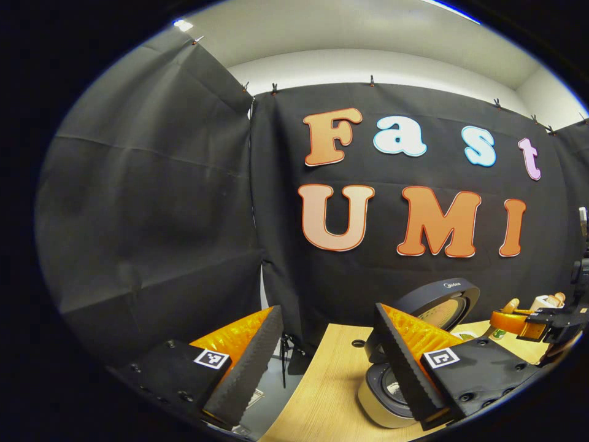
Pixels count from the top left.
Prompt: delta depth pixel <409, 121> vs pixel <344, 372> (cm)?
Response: Around 23.2cm deeper.

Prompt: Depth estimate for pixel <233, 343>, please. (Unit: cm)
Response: Depth: 9.1cm.

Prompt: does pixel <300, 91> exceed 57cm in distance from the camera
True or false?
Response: true

